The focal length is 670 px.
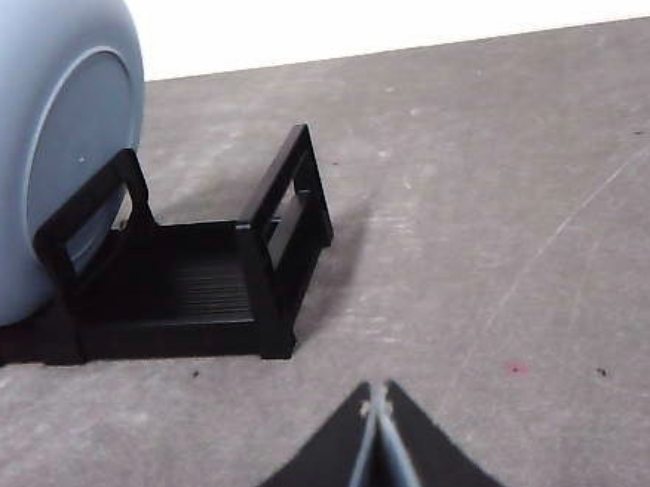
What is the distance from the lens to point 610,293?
32.4cm

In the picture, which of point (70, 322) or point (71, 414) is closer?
point (71, 414)

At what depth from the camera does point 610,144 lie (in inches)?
18.01

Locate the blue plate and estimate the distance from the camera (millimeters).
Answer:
(20, 138), 299 millimeters

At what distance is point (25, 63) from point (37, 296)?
122 mm

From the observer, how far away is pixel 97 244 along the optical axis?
1.298ft

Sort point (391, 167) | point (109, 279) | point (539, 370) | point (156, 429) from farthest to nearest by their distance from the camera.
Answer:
1. point (391, 167)
2. point (109, 279)
3. point (156, 429)
4. point (539, 370)

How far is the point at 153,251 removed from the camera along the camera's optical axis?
1.451 feet

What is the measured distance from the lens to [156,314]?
38.4 centimetres

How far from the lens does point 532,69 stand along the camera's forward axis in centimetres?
61.5

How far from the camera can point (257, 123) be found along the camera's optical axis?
635mm

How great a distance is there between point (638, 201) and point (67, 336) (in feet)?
1.084

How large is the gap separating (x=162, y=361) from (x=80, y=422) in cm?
4.9

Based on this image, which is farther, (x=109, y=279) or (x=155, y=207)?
(x=155, y=207)

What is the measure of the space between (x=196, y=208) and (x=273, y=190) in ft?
0.616

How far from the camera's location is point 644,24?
66.2 cm

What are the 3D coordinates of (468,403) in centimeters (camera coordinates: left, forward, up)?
(-6.2, 28.3, -6.9)

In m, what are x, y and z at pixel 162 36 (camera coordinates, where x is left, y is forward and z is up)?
(0.187, 0.809, 0.240)
